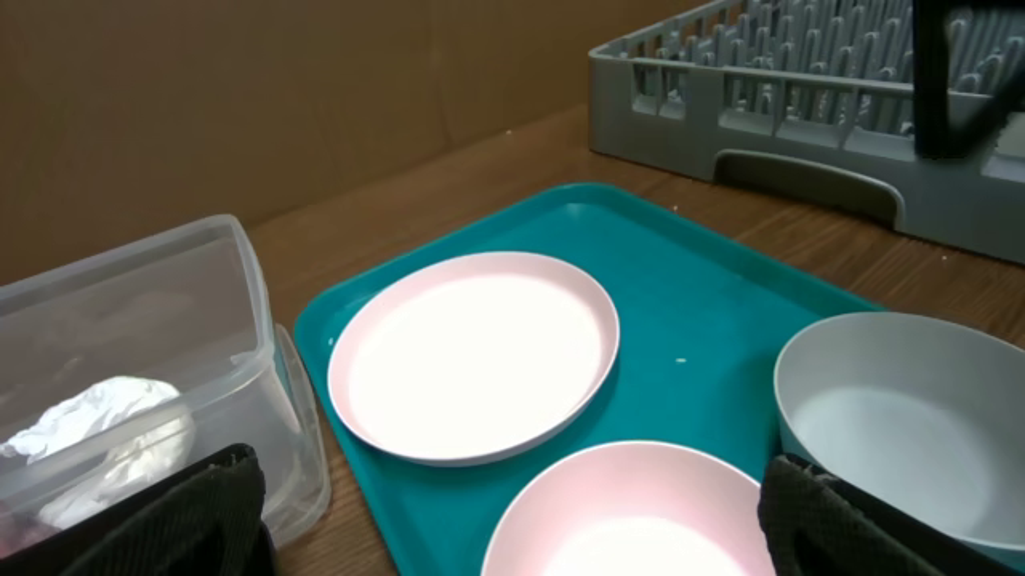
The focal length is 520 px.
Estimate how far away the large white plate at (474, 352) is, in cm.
32.3
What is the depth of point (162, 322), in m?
0.356
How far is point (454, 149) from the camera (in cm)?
66.2
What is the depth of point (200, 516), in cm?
7.7
